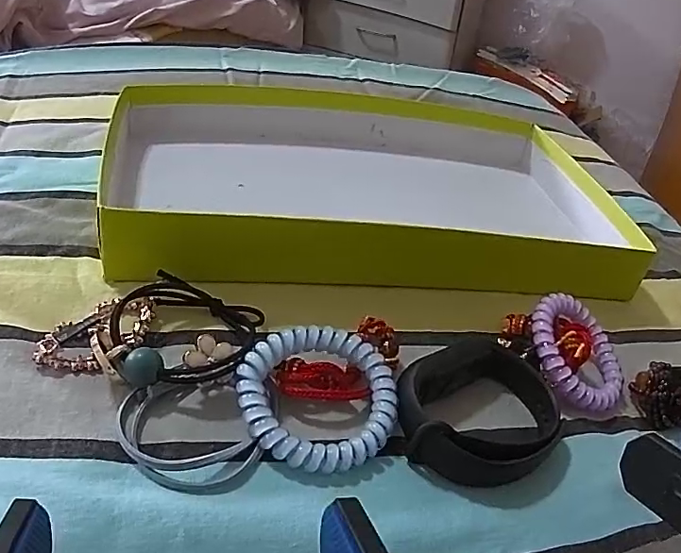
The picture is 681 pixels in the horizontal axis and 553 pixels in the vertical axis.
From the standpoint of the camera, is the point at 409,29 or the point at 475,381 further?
the point at 409,29

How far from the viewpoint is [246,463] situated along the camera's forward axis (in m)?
0.168

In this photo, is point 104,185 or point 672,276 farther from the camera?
point 672,276

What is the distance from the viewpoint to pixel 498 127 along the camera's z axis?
39.1 cm

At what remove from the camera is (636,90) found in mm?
1564

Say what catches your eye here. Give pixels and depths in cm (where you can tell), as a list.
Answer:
- black wristband (481, 422)
- dark bead bracelet (665, 393)
- lime-green box (349, 252): 23.9 cm
- pale blue coil band (317, 398)
- purple coil band (580, 360)

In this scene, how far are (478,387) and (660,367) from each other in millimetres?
94

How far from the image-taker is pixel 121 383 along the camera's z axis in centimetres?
18.4

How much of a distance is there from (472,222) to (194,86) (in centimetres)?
18.0

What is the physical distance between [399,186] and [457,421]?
0.166 metres

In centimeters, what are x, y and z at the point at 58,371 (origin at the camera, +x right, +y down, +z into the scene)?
(-9.7, 3.2, 18.2)

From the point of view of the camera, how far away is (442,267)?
25.5cm

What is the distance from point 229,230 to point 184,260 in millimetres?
22

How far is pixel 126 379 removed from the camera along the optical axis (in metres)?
0.180

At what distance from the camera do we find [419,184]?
34.4 cm

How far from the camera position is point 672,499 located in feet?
0.440

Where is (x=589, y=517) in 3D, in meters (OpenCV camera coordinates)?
(0.093, 0.079, 0.181)

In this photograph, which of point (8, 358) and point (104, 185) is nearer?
point (8, 358)
